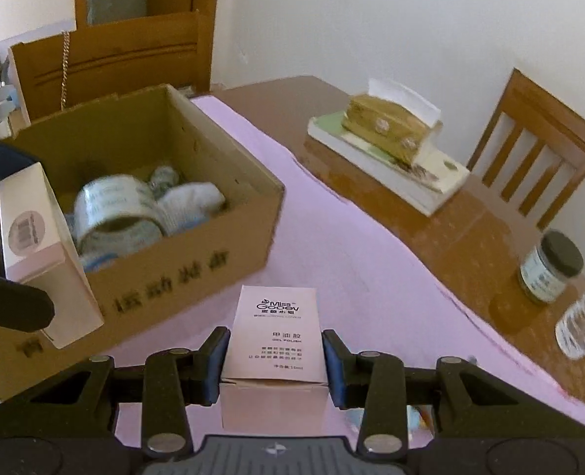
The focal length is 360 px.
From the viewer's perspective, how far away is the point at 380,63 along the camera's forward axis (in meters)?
1.341

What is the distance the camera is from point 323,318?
34.3 cm

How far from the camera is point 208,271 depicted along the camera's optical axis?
30.1cm

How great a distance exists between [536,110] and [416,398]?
1208 millimetres

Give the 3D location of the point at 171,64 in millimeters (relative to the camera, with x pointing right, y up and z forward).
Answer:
(-234, 343, 640)

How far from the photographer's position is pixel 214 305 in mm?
330

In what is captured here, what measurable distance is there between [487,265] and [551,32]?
37.23 inches

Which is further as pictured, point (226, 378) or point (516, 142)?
point (516, 142)

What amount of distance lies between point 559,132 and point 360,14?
895 mm

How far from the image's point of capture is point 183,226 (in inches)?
13.58

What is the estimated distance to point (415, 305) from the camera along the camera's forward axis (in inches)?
14.62

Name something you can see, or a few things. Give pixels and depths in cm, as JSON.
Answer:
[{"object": "pale pink gel-polish carton", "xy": [276, 347], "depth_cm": 13.0}]

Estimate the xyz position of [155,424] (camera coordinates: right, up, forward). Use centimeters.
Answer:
(-2.5, -3.5, 5.9)

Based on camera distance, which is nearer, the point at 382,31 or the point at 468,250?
the point at 468,250

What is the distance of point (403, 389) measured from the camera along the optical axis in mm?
79

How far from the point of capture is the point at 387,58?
1.308m

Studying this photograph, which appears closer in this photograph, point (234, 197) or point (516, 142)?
point (234, 197)

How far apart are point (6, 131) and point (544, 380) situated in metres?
2.034
